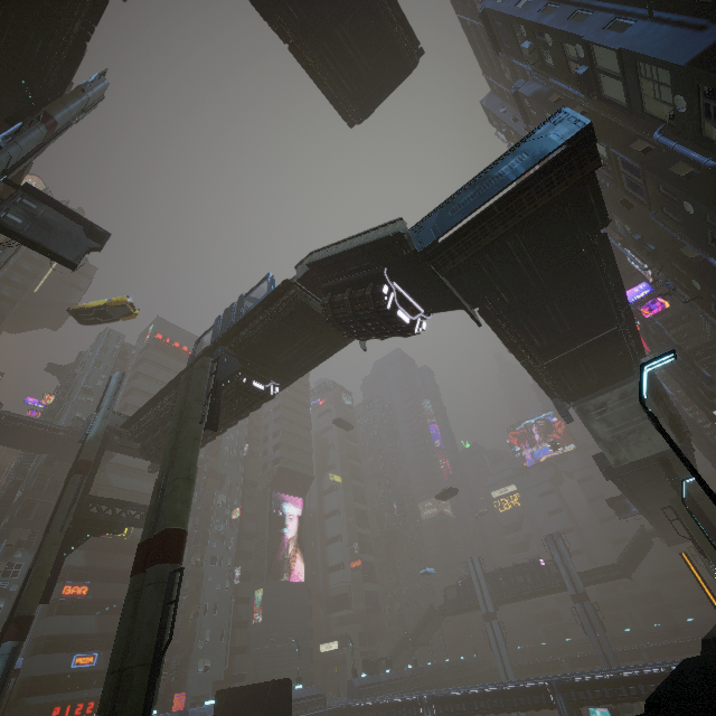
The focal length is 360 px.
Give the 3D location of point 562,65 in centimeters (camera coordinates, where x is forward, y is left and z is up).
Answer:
(1872, -1068, 1530)

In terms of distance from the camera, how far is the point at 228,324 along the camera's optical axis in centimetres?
2155

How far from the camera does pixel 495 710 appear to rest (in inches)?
1324

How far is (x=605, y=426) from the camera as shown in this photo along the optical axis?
2475cm

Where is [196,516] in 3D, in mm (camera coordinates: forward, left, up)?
(52500, 23707, -23215)

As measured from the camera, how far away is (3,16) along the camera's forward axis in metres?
17.8

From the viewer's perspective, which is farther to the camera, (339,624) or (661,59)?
(339,624)

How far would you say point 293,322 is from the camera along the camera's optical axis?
1930 cm

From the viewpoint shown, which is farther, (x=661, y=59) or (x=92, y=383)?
(x=92, y=383)

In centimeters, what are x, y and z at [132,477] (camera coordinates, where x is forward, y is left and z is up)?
(4809, 3028, -1601)

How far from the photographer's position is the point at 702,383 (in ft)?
89.9

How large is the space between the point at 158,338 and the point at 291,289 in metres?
52.5

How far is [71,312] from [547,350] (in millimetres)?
30826

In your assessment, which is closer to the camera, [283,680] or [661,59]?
[661,59]

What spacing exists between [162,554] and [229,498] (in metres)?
53.9

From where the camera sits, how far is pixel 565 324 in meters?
17.6

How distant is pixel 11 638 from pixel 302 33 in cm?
3560

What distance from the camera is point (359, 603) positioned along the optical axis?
77562mm

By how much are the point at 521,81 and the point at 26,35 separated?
102ft

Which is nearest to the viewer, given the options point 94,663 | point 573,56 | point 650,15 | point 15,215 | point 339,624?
point 650,15

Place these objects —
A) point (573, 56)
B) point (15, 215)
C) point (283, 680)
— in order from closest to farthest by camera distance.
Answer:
point (15, 215) < point (573, 56) < point (283, 680)

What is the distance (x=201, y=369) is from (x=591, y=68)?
2265cm

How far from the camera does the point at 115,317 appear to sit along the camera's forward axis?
25.4 m
